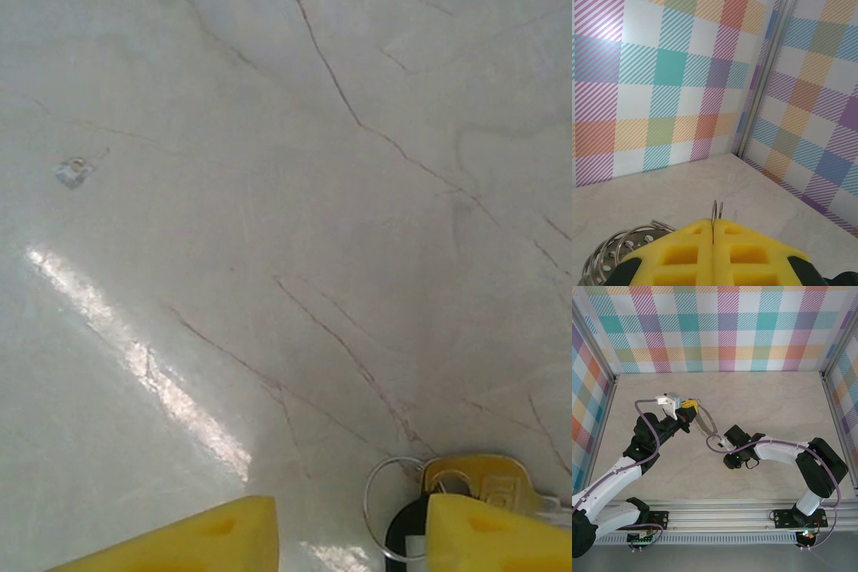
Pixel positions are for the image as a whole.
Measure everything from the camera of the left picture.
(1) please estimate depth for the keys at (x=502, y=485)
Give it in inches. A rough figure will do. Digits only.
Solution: 4
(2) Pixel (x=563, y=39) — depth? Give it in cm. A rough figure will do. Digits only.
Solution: 9
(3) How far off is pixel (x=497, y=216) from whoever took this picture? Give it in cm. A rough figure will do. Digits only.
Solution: 10
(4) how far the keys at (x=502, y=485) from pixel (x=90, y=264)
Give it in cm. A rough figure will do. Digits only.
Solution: 9
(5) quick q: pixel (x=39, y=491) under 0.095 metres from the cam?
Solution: no
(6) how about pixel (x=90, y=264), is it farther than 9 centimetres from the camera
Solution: yes
